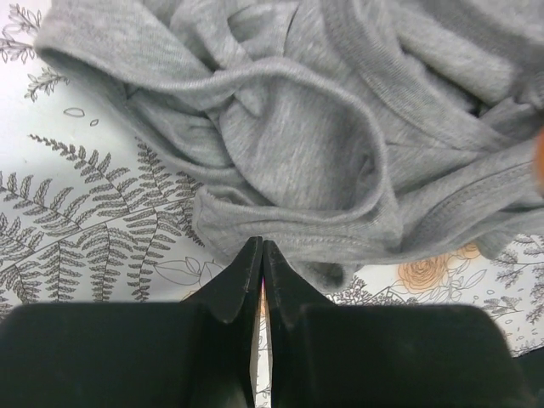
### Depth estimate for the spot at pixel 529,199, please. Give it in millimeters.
163 mm

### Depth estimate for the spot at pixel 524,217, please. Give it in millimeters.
161 mm

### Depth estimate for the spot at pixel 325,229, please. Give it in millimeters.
149 mm

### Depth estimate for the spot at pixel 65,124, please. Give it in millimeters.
155 mm

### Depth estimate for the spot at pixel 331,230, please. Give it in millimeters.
149 mm

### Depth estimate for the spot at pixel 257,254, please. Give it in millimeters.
123 mm

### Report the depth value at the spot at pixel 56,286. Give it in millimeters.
170 mm

